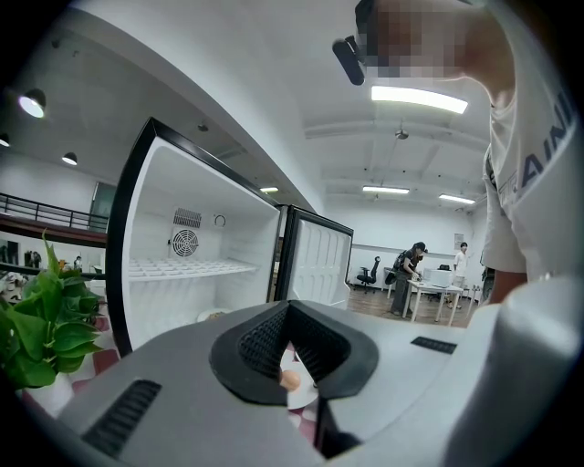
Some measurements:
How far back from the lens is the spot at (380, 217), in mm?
3868 mm
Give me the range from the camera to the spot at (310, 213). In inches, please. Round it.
19 in
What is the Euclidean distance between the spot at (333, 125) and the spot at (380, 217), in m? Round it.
3.08 m
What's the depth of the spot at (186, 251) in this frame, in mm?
348 mm
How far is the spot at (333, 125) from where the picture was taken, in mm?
2100 mm
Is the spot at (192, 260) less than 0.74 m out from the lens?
yes
